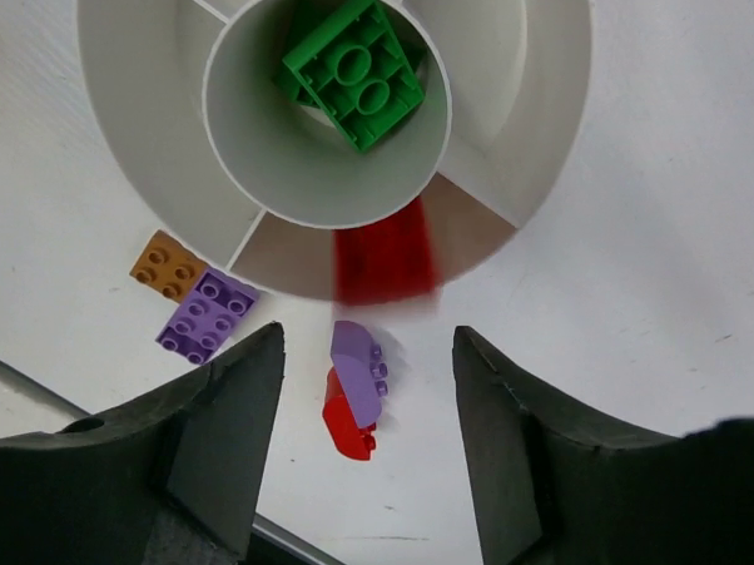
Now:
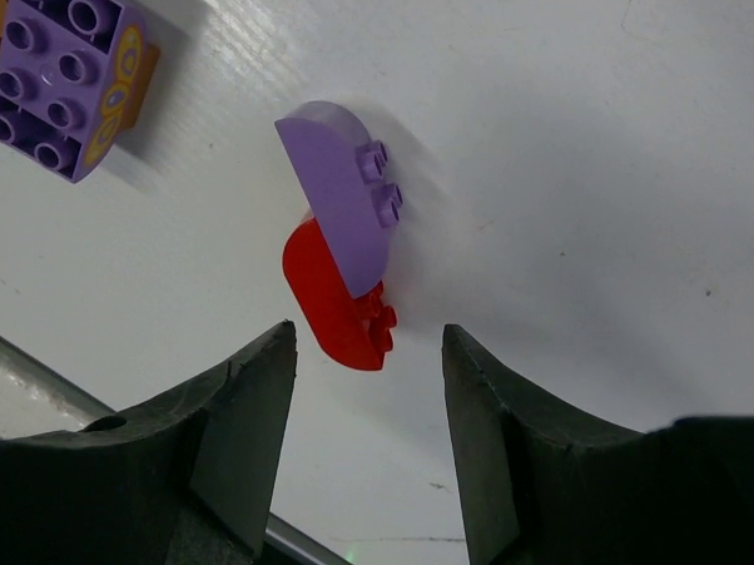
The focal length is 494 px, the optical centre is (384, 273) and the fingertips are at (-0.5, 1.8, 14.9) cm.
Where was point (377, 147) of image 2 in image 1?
[378, 351]
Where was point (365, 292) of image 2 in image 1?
[365, 426]
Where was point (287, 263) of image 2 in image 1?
[324, 413]
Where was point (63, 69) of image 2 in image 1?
[217, 325]
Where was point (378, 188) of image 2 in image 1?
[374, 362]
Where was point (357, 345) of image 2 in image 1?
[357, 448]
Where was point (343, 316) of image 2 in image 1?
[352, 435]
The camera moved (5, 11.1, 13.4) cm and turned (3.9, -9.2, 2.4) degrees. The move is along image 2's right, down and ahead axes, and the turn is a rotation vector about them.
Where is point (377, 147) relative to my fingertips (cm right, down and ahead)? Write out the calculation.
Same point in image 1: (378, 351)
Lens distortion: small
Without the rotation = (378, 351) rotated by (-3.9, 9.2, -2.4) degrees = (462, 386)
Shift in y = 386 − 147 = 239 px
Pixels from centre = 386 − 273 = 113 px
Depth = (focal length × move down − pixels from centre × move ahead) / shift = (494 × 11.1 − 113 × 13.4) / 239 = (5483.4 − 1514.2) / 239 = 3969.2 / 239 = 16.6 cm
Right of the camera = (x − centre x) × depth / focal length = (377 − 384) × 16.6 / 494 = -0.2 cm
Down from the camera = (y − centre y) × depth / focal length = (147 − 273) × 16.6 / 494 = -4.2 cm
From the fingertips = (right, down, depth) − fingertips = (-0.2, -4.2, 16.6) − (-0.5, 1.8, 14.9) = (0.3, -6.0, 1.7) cm
Between the fingers? no
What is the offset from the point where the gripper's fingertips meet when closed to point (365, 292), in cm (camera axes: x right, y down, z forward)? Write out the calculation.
Same point in image 1: (365, 426)
Lens distortion: small
Without the rotation = (365, 426) rotated by (-3.9, 9.2, -2.4) degrees = (453, 464)
Shift in y = 464 − 292 = 172 px
Pixels from centre = 464 − 273 = 191 px
Depth = (focal length × move down − pixels from centre × move ahead) / shift = (494 × 11.1 − 191 × 13.4) / 172 = (5483.4 − 2559.4) / 172 = 2924 / 172 = 17.0 cm
Right of the camera = (x − centre x) × depth / focal length = (365 − 384) × 17.0 / 494 = -0.7 cm
Down from the camera = (y − centre y) × depth / focal length = (292 − 273) × 17.0 / 494 = 0.7 cm
From the fingertips = (right, down, depth) − fingertips = (-0.7, 0.7, 17.0) − (-0.5, 1.8, 14.9) = (-0.2, -1.1, 2.1) cm
Between the fingers? no
